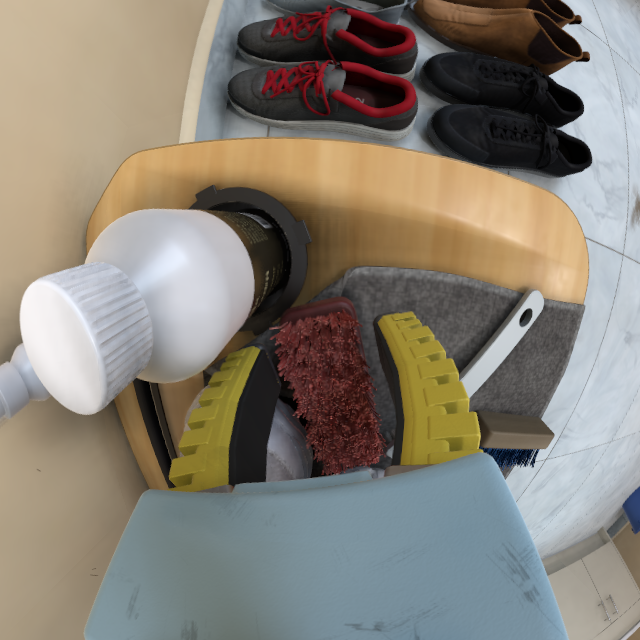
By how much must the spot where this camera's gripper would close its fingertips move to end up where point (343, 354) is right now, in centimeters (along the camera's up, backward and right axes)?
(0.2, -0.2, 1.0)

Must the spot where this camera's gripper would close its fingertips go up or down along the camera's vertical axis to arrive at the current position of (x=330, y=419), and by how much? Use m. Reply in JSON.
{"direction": "down", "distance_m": 0.038}

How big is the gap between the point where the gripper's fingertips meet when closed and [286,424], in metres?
0.06

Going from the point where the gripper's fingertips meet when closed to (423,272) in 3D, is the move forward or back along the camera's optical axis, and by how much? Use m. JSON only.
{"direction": "forward", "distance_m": 0.021}

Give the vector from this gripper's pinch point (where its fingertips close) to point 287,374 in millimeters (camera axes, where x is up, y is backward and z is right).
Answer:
(-9, -6, -19)

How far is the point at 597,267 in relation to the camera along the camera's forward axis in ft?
1.31

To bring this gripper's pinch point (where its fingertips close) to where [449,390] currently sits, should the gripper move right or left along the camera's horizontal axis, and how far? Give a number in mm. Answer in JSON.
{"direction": "right", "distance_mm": 35}

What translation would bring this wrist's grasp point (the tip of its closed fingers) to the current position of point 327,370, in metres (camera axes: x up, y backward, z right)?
(-0.007, -0.005, 0.002)

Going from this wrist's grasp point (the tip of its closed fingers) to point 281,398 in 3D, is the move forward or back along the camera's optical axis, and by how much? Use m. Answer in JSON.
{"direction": "forward", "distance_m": 0.055}

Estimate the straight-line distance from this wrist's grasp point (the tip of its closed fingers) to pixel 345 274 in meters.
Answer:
0.05

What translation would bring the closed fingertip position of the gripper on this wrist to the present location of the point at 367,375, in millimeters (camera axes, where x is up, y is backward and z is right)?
(-10, -5, 23)

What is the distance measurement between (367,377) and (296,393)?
38 millimetres

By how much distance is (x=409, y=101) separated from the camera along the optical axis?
261 millimetres

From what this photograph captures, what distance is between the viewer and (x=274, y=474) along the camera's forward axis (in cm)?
15.4

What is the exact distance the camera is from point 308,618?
0.077ft

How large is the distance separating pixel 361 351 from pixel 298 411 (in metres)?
0.05

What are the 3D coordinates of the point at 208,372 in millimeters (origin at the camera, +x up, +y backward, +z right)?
(-35, -175, -73)

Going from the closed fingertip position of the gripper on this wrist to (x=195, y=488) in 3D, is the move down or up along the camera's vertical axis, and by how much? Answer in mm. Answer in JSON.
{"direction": "down", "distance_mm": 26}

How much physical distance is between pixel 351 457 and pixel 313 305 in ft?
0.33

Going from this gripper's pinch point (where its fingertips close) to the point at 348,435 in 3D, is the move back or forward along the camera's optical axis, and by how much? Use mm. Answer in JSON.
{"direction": "forward", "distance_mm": 28}
